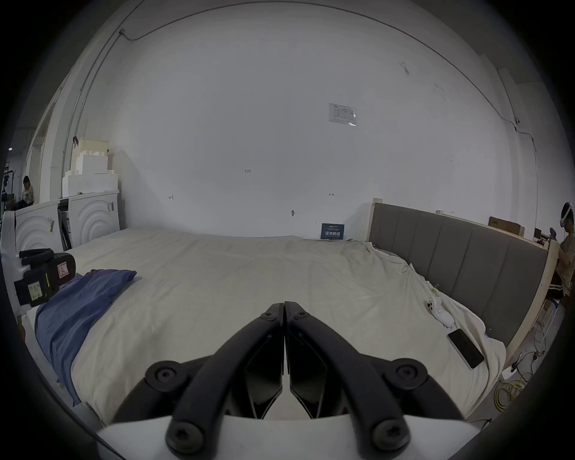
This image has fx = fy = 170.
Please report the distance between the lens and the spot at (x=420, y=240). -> 24.7 inches, roughly.
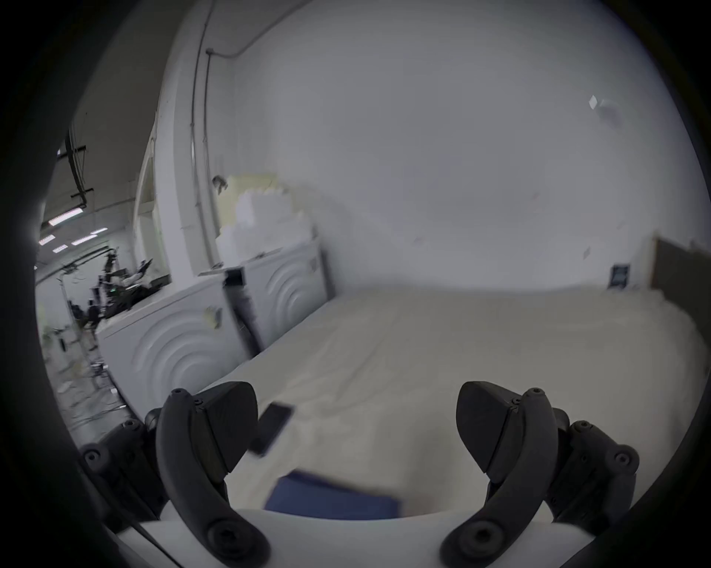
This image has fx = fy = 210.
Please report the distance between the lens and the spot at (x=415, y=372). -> 21.7 inches, roughly.
